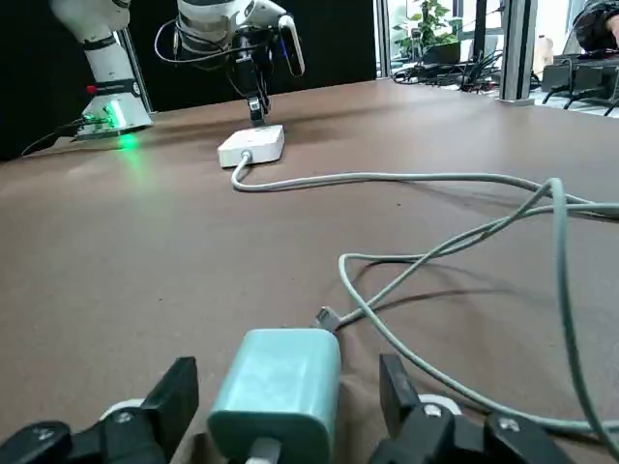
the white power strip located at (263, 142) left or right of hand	left
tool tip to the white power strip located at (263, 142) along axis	39.9 centimetres
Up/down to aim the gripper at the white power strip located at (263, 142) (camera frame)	up
